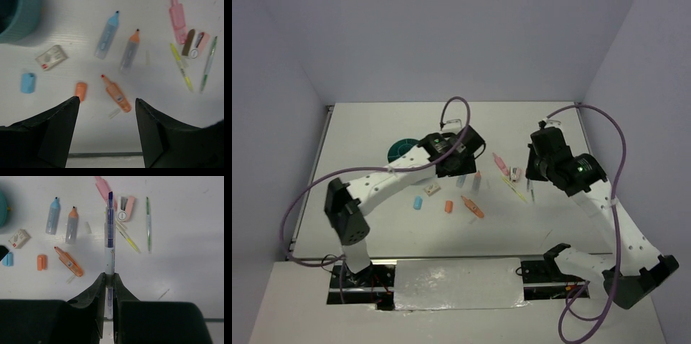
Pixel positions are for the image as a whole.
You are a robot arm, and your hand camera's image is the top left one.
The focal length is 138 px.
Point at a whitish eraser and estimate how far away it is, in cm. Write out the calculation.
Location: (51, 57)
Endpoints: (40, 65), (63, 50)
Size in pixels = √((63 − 40)² + (65 − 50)²) = 27 px
Real size ≈ 5.6 cm
Distance = focal length × real size / size in pixels = 138 × 5.6 / 27 = 28.6 cm
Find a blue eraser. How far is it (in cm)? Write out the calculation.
Location: (27, 82)
Endpoints: (27, 93), (29, 72)
Size in pixels = √((29 − 27)² + (93 − 72)²) = 21 px
Real size ≈ 4.6 cm
Distance = focal length × real size / size in pixels = 138 × 4.6 / 21 = 30.2 cm
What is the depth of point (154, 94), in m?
0.348
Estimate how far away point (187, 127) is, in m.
0.070
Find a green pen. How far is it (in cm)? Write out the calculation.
Location: (209, 64)
Endpoints: (200, 92), (216, 36)
Size in pixels = √((216 − 200)² + (92 − 36)²) = 58 px
Real size ≈ 14.1 cm
Distance = focal length × real size / size in pixels = 138 × 14.1 / 58 = 33.5 cm
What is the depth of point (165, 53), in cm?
32.2
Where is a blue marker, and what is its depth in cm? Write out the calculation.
Location: (107, 35)
Endpoints: (98, 57), (118, 11)
Size in pixels = √((118 − 98)² + (57 − 11)²) = 50 px
Real size ≈ 10.4 cm
Distance = focal length × real size / size in pixels = 138 × 10.4 / 50 = 28.7 cm
